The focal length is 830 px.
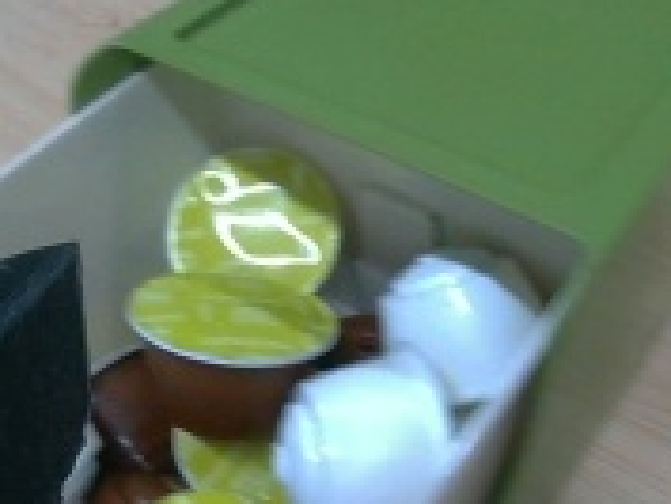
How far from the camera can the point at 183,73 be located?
21.0cm

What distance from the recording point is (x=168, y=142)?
0.245 meters

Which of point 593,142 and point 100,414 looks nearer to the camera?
point 593,142

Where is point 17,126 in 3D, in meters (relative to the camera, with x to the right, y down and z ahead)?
(-0.161, -0.063, 0.413)

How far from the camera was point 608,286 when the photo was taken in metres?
0.173

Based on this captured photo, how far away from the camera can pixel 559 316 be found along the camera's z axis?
0.152 meters

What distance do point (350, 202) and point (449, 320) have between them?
0.203 feet

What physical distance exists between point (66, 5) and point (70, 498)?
14.85 inches

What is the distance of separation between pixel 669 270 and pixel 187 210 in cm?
14.5

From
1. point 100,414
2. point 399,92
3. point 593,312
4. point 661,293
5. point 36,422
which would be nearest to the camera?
point 36,422

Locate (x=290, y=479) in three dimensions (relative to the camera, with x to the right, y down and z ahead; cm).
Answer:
(-1.1, 5.4, 19.4)

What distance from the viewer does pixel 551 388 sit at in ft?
0.546

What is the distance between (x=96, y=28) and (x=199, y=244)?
0.275 meters

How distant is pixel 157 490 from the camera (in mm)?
211

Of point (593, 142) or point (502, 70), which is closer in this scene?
point (593, 142)

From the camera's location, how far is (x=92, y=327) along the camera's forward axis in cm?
24.7

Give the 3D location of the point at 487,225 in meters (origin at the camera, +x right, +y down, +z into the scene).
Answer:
(0.041, -0.007, 0.222)

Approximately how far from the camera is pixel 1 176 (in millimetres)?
207

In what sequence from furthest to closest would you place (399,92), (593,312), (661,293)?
(661,293) → (399,92) → (593,312)

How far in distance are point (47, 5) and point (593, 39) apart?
38.7 cm

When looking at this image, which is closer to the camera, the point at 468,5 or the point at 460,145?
the point at 460,145

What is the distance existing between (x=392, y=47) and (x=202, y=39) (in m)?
0.052

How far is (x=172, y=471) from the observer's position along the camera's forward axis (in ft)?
0.758
